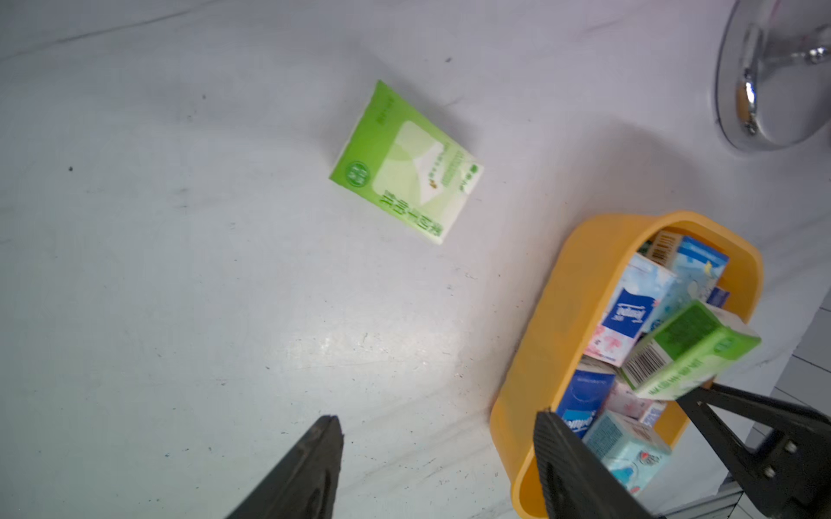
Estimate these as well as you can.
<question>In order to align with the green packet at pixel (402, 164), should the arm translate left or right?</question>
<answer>left</answer>
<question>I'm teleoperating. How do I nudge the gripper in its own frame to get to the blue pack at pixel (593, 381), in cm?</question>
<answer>12.0 cm right, 8.0 cm down, 8.8 cm forward</answer>
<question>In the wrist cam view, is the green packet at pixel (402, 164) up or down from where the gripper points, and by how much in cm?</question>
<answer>6.1 cm up</answer>
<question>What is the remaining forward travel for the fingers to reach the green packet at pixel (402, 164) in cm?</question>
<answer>approximately 9.4 cm</answer>
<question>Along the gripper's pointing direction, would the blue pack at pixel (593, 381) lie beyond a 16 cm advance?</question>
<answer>no</answer>
